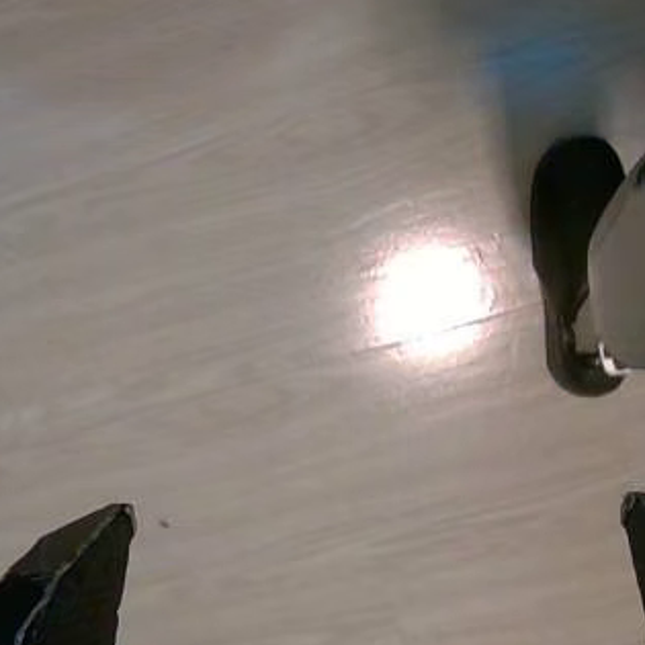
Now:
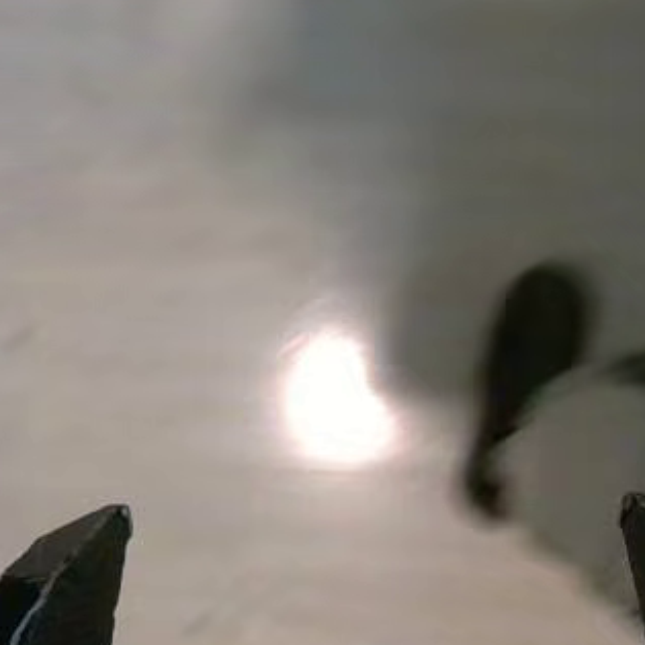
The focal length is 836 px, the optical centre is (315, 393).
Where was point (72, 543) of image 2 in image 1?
on the gripper
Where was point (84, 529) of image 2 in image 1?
on the gripper
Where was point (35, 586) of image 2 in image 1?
on the gripper
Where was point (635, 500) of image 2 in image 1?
on the gripper
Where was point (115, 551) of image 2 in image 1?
on the gripper
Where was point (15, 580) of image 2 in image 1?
on the gripper
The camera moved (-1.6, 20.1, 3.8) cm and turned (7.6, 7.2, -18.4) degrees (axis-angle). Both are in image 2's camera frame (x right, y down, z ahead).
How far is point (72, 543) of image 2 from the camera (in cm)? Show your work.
Match in image 1: it moves with the camera, so can't triangulate
Estimated depth ≈ 9.5 cm
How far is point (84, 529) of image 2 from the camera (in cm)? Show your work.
Match in image 1: it moves with the camera, so can't triangulate
Estimated depth ≈ 10.1 cm
